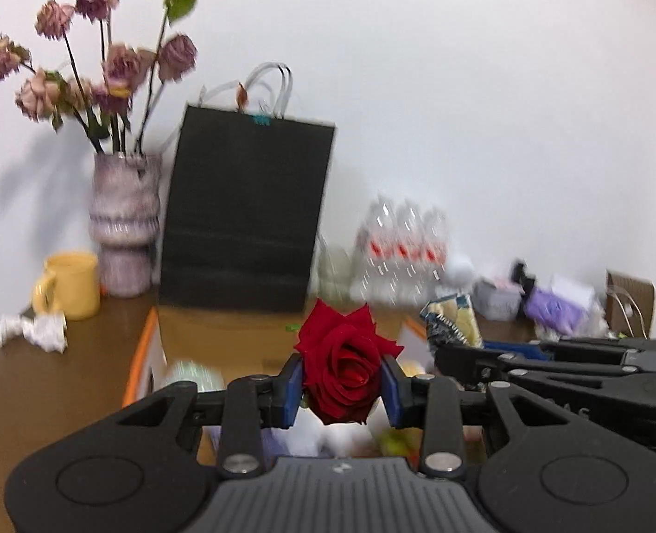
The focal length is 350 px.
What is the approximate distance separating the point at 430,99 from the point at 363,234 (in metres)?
0.329

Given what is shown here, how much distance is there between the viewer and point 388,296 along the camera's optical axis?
2.407 feet

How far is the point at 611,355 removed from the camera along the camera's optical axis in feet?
0.459

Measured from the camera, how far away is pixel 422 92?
648 mm

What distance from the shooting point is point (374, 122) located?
64.8 cm

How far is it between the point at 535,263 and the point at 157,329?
36.32 inches

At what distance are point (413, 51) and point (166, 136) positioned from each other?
527 millimetres

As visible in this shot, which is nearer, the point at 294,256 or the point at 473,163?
the point at 294,256

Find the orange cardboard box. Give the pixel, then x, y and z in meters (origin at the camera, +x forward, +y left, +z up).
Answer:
(143, 361), at (0.270, 0.165, -0.083)

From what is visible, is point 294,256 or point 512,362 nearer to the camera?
point 512,362

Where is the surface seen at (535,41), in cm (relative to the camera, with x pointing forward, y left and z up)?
(65.6, -54.3, 61.0)

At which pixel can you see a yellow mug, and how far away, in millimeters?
(69, 284), 401 millimeters

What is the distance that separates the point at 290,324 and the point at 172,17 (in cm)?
41.4

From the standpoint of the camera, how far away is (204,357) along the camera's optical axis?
0.389 metres

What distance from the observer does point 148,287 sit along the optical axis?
22.50 inches

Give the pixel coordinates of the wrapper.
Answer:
[449,321]

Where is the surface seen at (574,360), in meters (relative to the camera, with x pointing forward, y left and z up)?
(0.154, -0.139, -0.053)

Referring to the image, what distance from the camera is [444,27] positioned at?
609 mm

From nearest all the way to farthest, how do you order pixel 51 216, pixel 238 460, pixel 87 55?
pixel 238 460 < pixel 87 55 < pixel 51 216

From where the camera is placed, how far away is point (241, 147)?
513 millimetres
